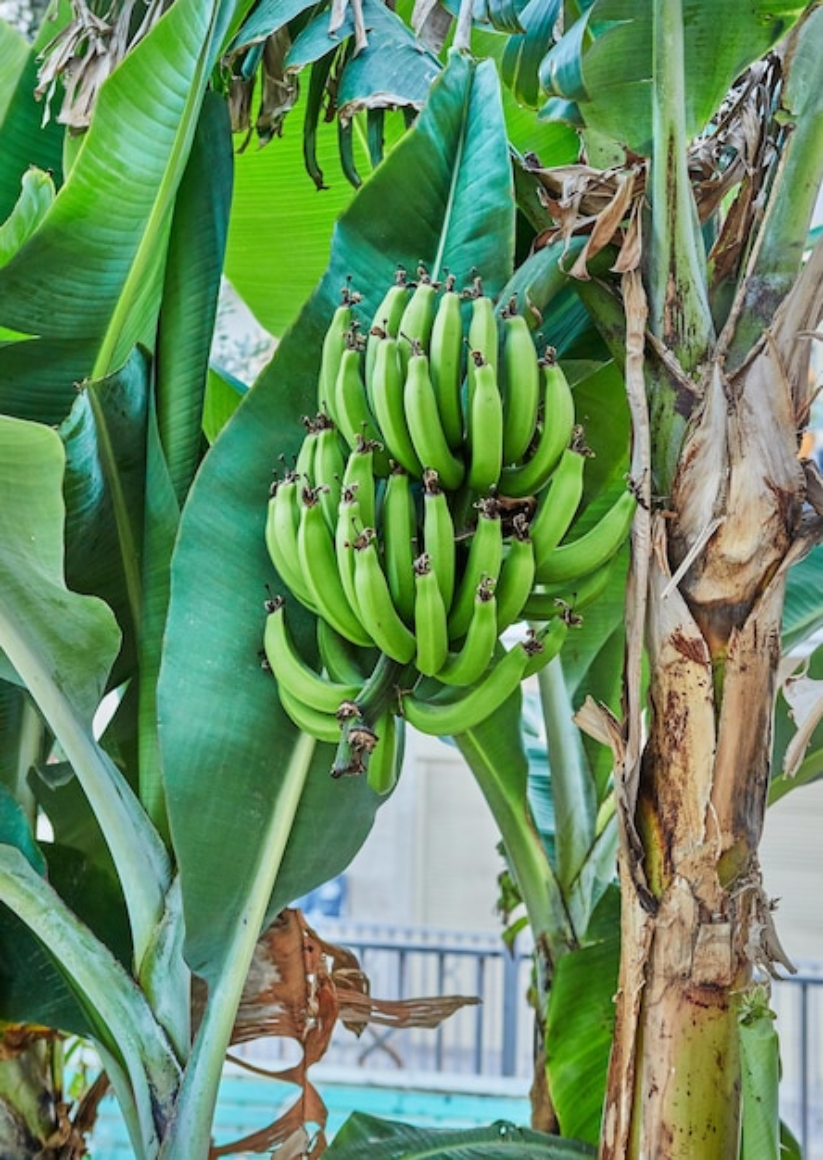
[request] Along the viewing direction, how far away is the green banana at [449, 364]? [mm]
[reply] 1670 mm
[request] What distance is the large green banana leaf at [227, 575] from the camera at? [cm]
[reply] 184.2 cm
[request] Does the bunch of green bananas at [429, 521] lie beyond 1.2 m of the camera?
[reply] Yes
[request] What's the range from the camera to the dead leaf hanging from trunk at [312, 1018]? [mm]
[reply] 2107 mm
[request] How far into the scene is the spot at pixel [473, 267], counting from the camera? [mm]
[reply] 1842 mm
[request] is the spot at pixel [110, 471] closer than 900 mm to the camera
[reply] No
